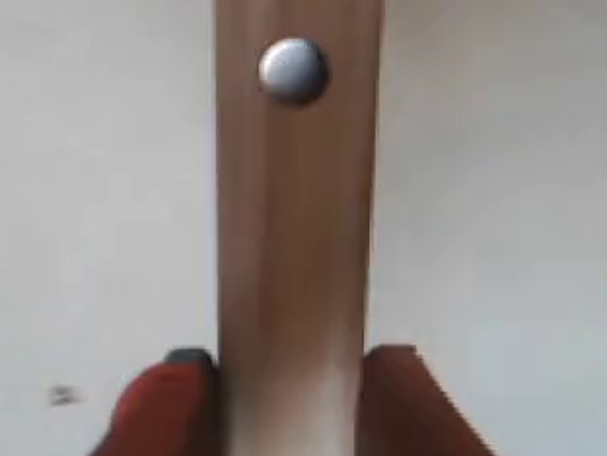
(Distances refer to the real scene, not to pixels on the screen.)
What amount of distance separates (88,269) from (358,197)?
0.13 m

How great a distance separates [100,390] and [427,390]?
136 mm

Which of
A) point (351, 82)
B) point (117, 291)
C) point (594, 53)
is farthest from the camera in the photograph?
point (117, 291)

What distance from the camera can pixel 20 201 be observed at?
0.727 feet

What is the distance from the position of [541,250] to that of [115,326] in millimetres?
97

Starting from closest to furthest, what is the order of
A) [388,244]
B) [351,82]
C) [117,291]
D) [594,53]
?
[351,82], [594,53], [388,244], [117,291]

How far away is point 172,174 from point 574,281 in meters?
0.09

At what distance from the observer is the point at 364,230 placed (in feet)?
0.34

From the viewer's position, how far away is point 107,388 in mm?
223

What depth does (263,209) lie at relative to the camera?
0.10 meters

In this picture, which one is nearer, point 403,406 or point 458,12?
point 403,406

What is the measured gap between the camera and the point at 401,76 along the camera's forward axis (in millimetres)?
184

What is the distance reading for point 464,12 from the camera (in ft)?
0.58

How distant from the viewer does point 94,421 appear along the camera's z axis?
226 mm

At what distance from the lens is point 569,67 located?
6.83 inches

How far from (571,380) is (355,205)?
3.96 inches

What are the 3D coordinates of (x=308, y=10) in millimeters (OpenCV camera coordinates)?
(0, -21, 93)

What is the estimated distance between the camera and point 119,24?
7.97 inches

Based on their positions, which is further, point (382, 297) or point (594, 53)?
point (382, 297)

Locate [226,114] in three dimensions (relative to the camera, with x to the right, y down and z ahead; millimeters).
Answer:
(-8, -12, 98)

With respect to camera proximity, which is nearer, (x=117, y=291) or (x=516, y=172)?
(x=516, y=172)

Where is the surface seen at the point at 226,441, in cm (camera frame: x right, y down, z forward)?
(-0.7, 2.0, 9.3)
